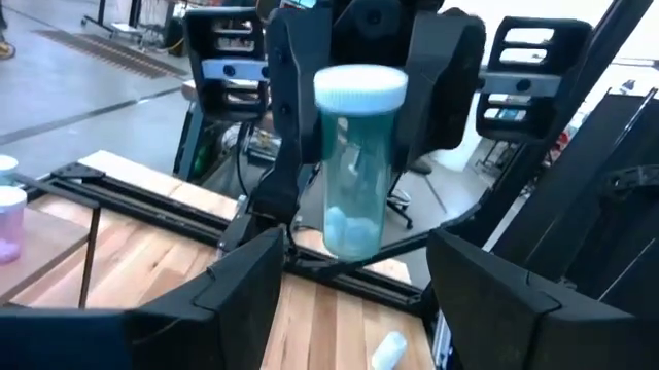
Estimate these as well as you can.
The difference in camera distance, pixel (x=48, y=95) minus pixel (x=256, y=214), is 197.7 centimeters.
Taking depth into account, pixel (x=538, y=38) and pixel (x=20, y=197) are 37.5 centimeters apart.
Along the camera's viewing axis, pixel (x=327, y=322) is 56.3 centimeters out.
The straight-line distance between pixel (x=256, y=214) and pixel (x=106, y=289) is 24.8 centimeters.
